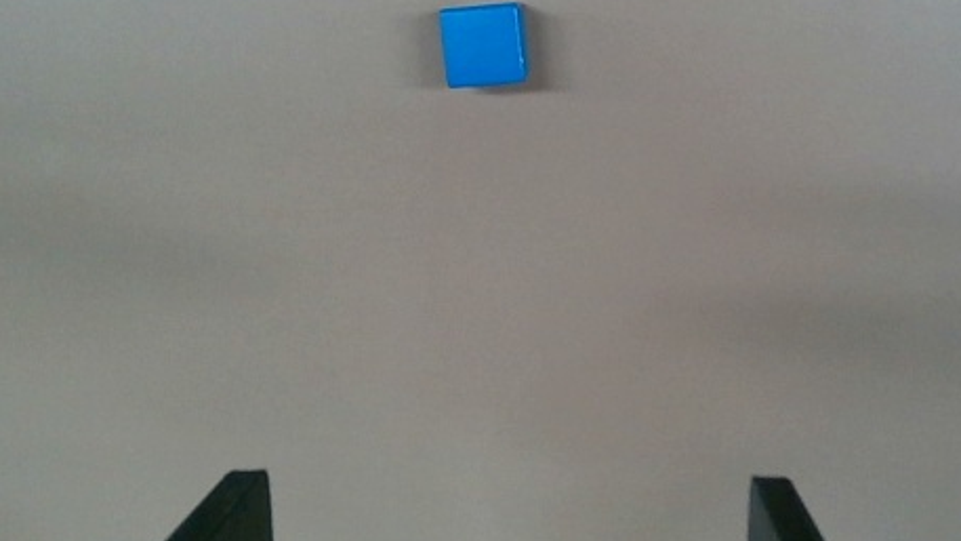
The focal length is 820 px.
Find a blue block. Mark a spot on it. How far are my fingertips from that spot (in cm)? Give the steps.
Where the fingertips would meet: at (519, 495), depth ≈ 16.4 cm
Blue block: at (480, 36), depth ≈ 50.3 cm
Forward = object depth − fingertip depth = 50.3 − 16.4 = 33.9 cm
Right of the fingertips ≈ -4.6 cm
Down from the fingertips ≈ -16.0 cm
Straight-line distance = √(forward² + right² + down²) = √(33.9² + (-4.6)² + (-16.0)²) = 37.8 cm
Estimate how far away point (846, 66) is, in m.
0.56
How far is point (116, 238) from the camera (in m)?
0.59
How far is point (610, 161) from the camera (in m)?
0.57
